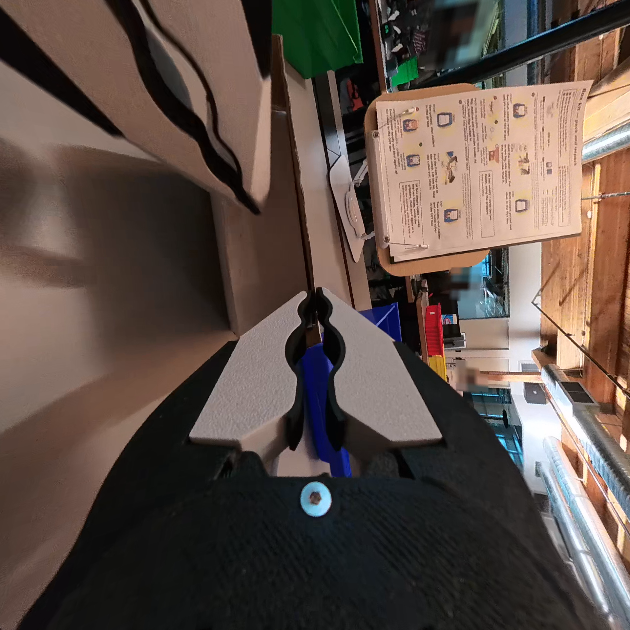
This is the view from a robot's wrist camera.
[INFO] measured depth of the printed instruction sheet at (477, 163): 51.9 cm.
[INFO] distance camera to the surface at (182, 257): 22.6 cm.
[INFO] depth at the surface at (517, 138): 52.0 cm.
